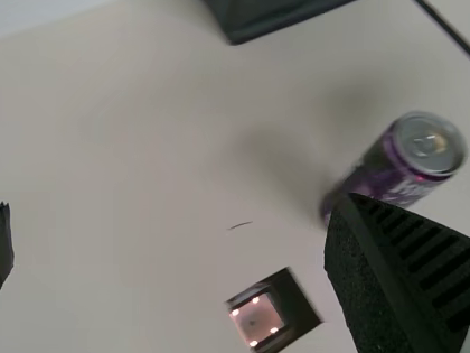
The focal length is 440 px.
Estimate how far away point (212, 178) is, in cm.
45.1
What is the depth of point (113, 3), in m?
0.541
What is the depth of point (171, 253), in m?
0.411
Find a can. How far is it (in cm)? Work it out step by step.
Location: (391, 173)
Edges: (370, 147), (411, 205)
Span in pixels = √((411 - 370)² + (205 - 147)²) = 71 px
Physical span ≈ 5.8 cm
Depth = focal length · physical span / span in pixels = 440 · 5.8 / 71 = 35.9 cm
